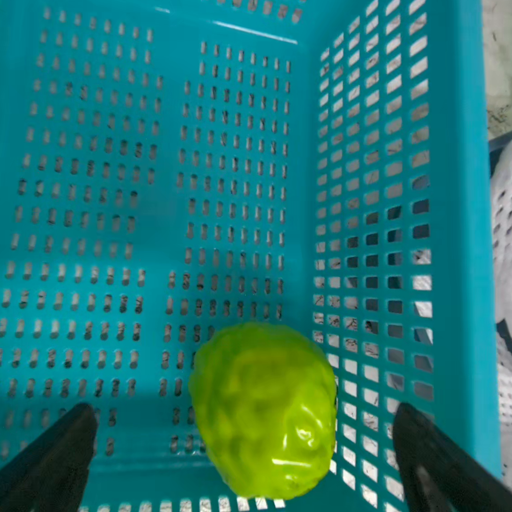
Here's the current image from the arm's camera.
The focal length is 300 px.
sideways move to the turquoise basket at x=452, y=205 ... 3.5 inches right
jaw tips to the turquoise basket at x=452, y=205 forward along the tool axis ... 2.2 inches
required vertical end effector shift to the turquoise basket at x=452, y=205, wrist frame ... 1.8 inches up
